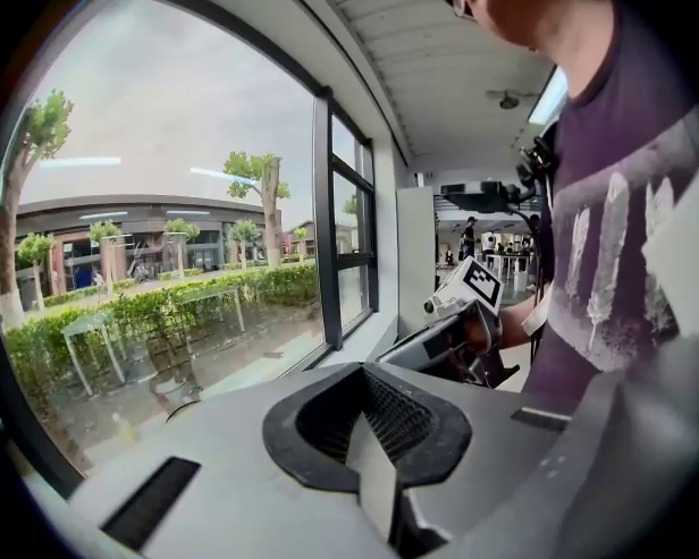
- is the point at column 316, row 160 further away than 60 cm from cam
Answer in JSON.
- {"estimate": true}
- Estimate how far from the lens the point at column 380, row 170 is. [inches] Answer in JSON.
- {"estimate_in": 57.0}
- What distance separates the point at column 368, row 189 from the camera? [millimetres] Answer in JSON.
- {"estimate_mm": 1443}
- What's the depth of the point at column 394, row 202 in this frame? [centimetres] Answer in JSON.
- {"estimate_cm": 145.9}
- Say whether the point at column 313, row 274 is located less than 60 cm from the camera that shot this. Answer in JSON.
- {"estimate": false}
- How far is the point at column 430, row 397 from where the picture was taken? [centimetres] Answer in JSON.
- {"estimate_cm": 6.2}
